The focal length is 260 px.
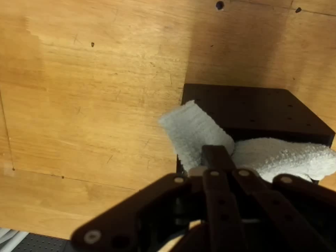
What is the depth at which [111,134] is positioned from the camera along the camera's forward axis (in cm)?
39.4

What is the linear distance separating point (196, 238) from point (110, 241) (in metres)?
0.029

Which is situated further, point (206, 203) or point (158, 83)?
point (158, 83)

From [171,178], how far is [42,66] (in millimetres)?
316

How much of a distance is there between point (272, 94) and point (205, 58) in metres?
0.095

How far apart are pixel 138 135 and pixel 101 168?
90 millimetres

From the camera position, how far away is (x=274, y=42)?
1.038 ft

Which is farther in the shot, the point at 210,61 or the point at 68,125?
the point at 68,125

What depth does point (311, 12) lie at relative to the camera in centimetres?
29.9

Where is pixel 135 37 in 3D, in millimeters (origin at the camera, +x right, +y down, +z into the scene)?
(-42, -114, 330)

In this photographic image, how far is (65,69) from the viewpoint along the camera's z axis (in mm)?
358

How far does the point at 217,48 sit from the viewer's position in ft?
1.070

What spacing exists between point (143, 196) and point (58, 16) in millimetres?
308

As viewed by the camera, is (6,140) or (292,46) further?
(6,140)

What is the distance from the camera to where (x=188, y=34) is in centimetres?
32.3

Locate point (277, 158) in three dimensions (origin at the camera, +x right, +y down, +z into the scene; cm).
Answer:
(7.0, 2.1, 16.5)

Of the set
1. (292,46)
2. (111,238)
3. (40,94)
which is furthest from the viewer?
(40,94)

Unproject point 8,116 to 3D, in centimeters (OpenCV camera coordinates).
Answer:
(-24.7, -1.5, 39.9)

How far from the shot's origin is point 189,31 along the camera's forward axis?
321 millimetres

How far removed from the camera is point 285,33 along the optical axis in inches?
12.25

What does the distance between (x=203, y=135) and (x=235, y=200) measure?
7.7 centimetres

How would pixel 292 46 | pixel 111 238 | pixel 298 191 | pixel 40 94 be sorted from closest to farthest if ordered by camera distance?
1. pixel 111 238
2. pixel 298 191
3. pixel 292 46
4. pixel 40 94

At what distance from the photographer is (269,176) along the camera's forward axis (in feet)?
0.527
